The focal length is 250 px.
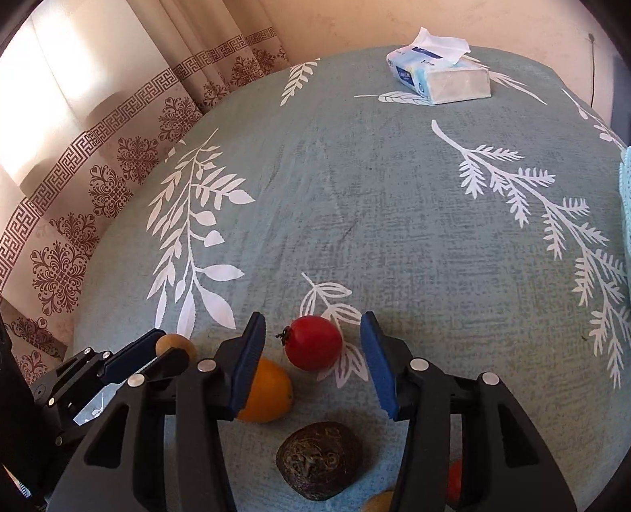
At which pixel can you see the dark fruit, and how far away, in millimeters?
[318, 459], 78 millimeters

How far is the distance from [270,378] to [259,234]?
0.395 feet

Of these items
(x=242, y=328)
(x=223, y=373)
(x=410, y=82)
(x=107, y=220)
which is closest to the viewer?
(x=223, y=373)

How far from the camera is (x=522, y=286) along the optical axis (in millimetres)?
103

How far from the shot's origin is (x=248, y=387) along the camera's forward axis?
8.2cm

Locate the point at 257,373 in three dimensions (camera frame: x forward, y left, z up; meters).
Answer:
(0.104, 0.027, -0.055)

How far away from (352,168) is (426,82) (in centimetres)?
14.3

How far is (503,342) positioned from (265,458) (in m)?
0.139

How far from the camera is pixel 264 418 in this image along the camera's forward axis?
0.099 metres

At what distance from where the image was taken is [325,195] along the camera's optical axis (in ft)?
0.639

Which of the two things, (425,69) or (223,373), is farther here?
(425,69)

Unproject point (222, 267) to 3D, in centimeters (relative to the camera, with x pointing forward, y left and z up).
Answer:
(19.1, 7.5, -0.9)

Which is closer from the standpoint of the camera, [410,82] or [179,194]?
[410,82]

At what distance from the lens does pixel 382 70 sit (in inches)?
11.99

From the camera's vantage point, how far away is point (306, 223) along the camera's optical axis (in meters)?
0.185

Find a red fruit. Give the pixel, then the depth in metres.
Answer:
(313, 342), 0.112 metres

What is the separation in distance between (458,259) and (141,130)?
65.5 centimetres

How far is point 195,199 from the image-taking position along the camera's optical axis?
0.273m

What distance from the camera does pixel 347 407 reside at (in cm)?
10.7
